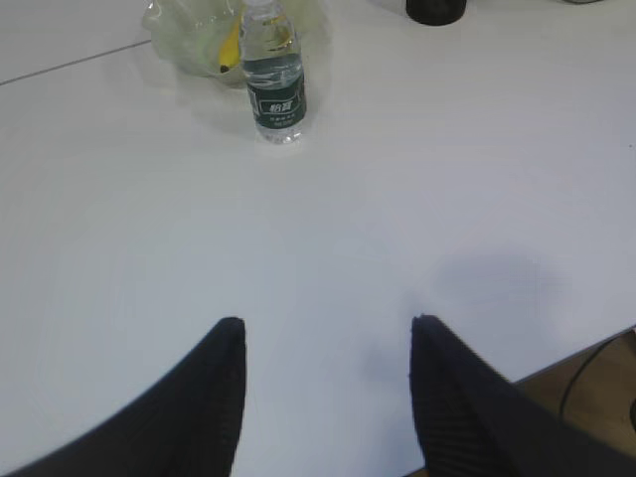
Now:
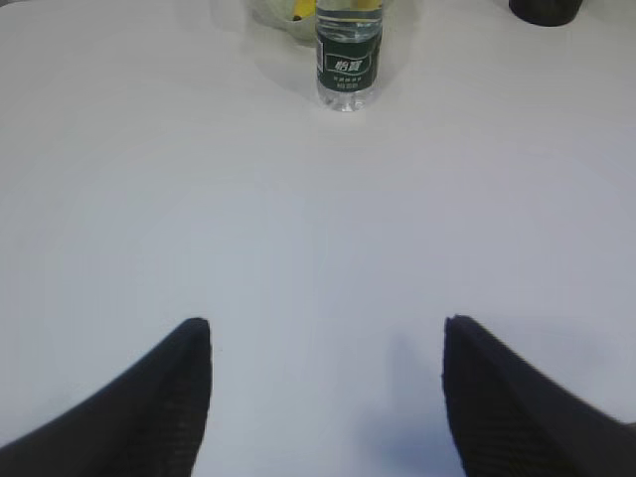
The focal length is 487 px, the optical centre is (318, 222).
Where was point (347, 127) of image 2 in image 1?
[292, 158]
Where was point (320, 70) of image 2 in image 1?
[257, 114]
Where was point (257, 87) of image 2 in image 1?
[202, 138]
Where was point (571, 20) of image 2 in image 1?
[461, 16]
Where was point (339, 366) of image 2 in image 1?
[336, 372]
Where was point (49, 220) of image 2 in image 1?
[44, 308]
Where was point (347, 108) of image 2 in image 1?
[287, 140]
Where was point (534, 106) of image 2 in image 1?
[447, 103]
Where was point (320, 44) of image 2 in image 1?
[252, 93]
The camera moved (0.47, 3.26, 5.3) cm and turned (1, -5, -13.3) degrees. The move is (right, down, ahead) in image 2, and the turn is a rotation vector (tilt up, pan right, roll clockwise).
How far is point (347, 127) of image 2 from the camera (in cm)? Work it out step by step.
In image 1: (292, 158)
Lens distortion: small
Without the rotation = (292, 158) rotated by (-1, 5, 13.3) degrees = (349, 167)
Parallax in y = 167 - 127 = 40 px
Pixels from centre = 167 - 222 = -55 px
Depth = (focal length * move down - pixels from centre * move ahead) / parallax = (487 * 3.26 - (-55) * 5.3) / 40 = (1587.62 - (-291.5)) / 40 = 1879.12 / 40 = 47.0 cm
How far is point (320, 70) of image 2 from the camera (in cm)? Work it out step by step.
In image 1: (257, 114)
Lens distortion: small
Without the rotation = (257, 114) rotated by (-1, 5, 13.3) degrees = (325, 117)
Parallax in y = 117 - 70 = 47 px
Pixels from centre = 117 - 222 = -105 px
Depth = (focal length * move down - pixels from centre * move ahead) / parallax = (487 * 3.26 - (-105) * 5.3) / 47 = (1587.62 - (-556.5)) / 47 = 2144.12 / 47 = 45.6 cm
